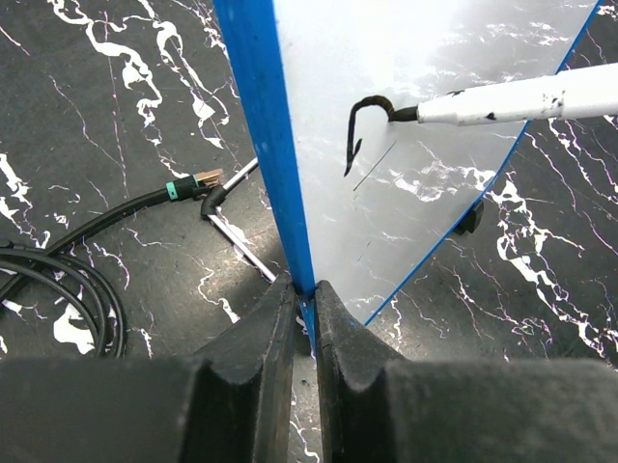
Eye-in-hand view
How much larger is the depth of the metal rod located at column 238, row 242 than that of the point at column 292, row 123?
24.6cm

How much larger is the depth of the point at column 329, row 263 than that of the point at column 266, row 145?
6.4cm

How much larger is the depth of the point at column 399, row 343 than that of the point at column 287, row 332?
23.2cm

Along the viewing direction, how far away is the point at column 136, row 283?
29.7cm

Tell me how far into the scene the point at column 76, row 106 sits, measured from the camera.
31.7cm

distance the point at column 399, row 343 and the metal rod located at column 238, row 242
14.8cm

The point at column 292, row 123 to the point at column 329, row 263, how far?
7.0cm

